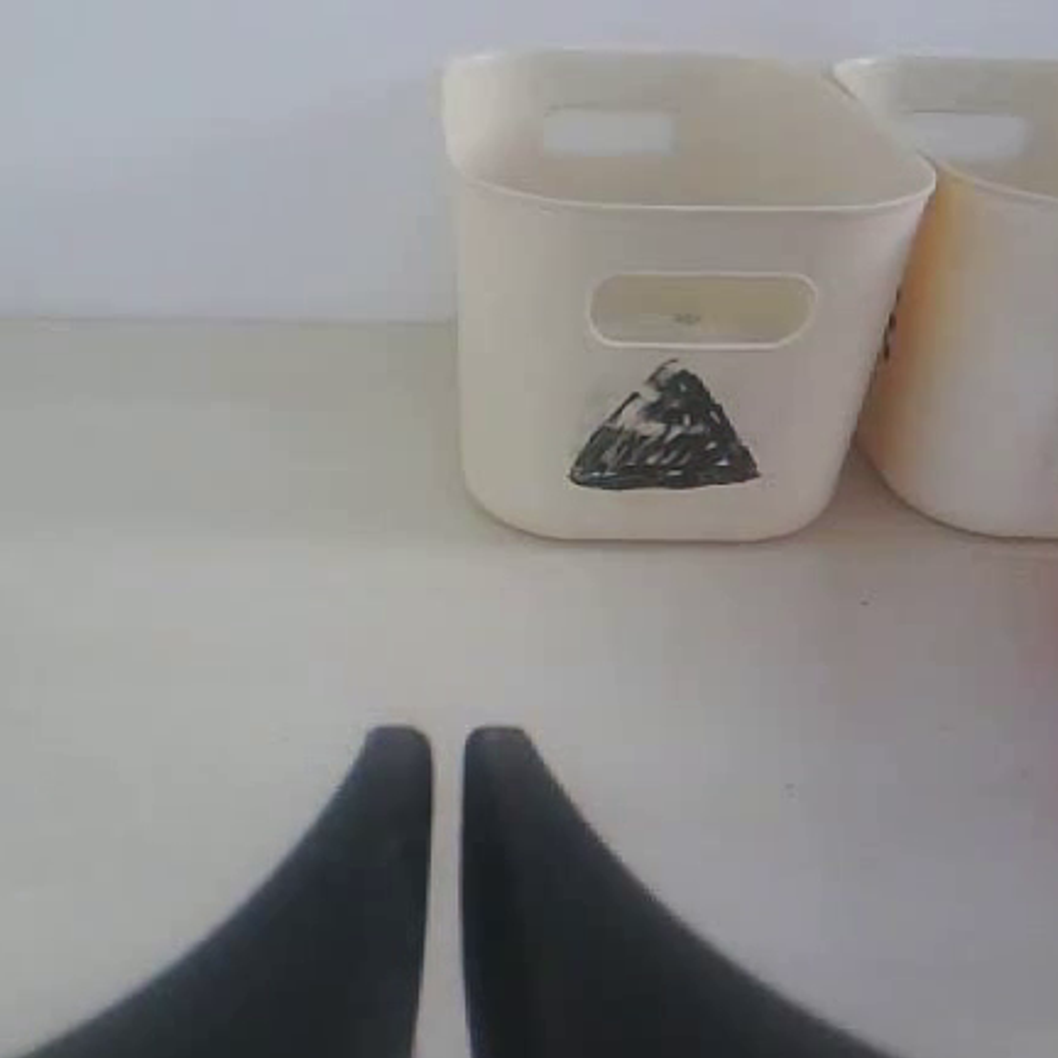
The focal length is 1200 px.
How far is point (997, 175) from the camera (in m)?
0.63
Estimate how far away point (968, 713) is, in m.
0.40
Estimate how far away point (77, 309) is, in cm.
65.0
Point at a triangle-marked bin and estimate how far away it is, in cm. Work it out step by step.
Position in the image: (686, 226)
Edges: (459, 296), (892, 296)
Apparent size = 892 − 459 = 433 px
Real size ≈ 15.3 cm
Distance = focal length × real size / apparent size = 1200 × 15.3 / 433 = 42.4 cm
